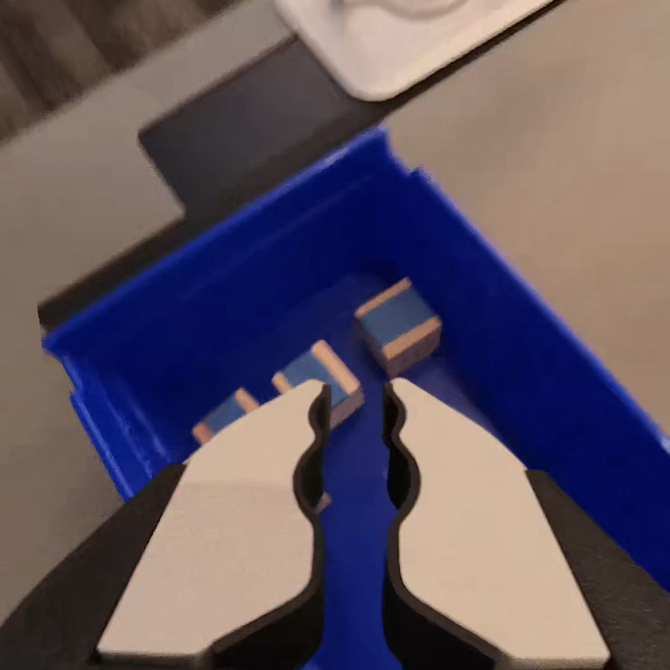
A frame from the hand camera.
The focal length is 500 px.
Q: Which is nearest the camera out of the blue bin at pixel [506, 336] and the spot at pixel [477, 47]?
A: the blue bin at pixel [506, 336]
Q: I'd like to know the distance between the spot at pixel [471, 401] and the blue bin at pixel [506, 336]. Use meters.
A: 0.066 meters
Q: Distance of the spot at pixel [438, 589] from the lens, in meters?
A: 0.066 meters
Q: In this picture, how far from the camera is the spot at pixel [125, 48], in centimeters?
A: 159.6 centimeters
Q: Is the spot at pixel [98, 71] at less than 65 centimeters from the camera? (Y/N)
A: N
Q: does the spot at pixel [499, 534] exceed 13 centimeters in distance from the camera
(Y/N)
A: N
